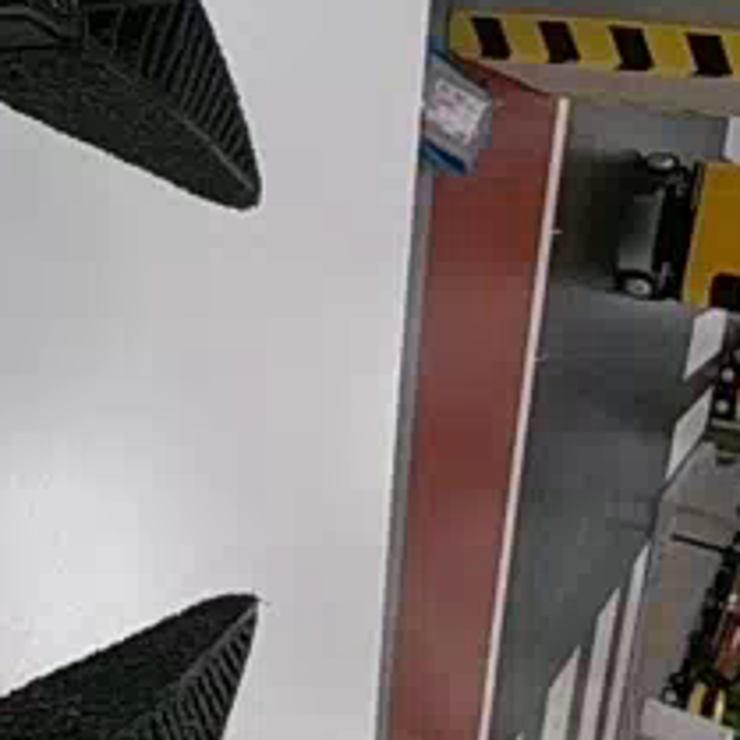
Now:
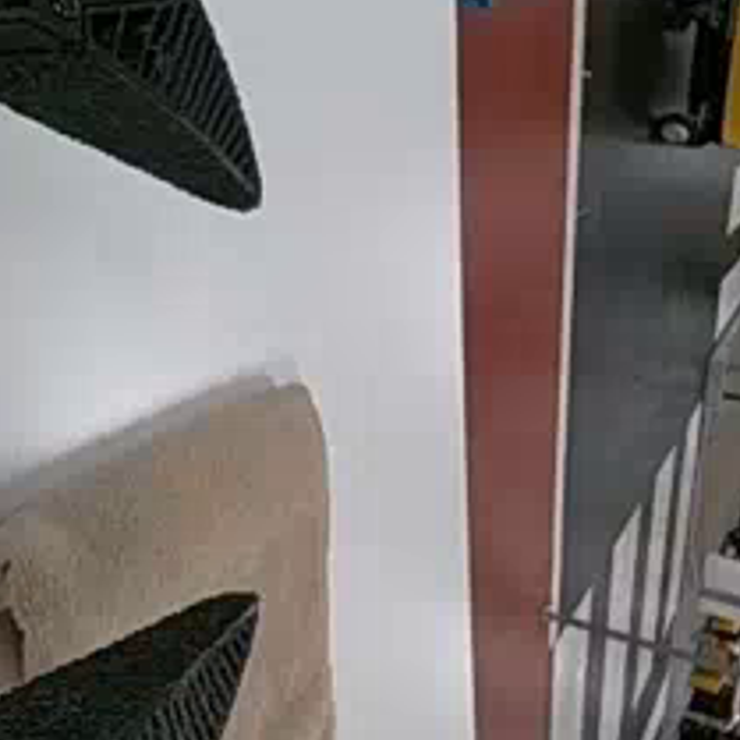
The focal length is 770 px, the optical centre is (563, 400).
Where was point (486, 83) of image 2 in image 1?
[459, 235]
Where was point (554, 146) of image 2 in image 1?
[519, 294]
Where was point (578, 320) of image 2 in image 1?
[530, 459]
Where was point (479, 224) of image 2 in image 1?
[439, 365]
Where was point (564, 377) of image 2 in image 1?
[511, 514]
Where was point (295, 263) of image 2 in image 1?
[218, 523]
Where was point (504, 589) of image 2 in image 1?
[428, 734]
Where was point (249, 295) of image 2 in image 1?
[167, 560]
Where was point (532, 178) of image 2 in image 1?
[496, 323]
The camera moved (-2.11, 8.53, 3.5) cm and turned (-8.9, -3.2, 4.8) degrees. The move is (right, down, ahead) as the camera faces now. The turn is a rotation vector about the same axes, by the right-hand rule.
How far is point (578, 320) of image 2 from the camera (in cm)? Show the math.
Same point in image 1: (530, 459)
Lens distortion: small
Corrected for the turn = (530, 459) rotated by (8.9, 3.2, -4.8) degrees = (573, 340)
Parallax in y = 340 - 320 = 20 px
Pixels from centre = 340 - 400 = -60 px
Depth = (focal length × move down - pixels from centre × move ahead) / parallax = (770 × 8.53 - (-60) × 3.5) / 20 = (6568.1 - (-210)) / 20 = 6778.1 / 20 = 338.9 cm
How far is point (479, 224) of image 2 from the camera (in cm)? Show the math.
Same point in image 1: (439, 365)
Lens distortion: small
Corrected for the turn = (439, 365) rotated by (8.9, 3.2, -4.8) degrees = (473, 253)
Parallax in y = 253 - 224 = 29 px
Pixels from centre = 253 - 400 = -147 px
Depth = (focal length × move down - pixels from centre × move ahead) / parallax = (770 × 8.53 - (-147) × 3.5) / 29 = (6568.1 - (-514.5)) / 29 = 7082.6 / 29 = 244.2 cm
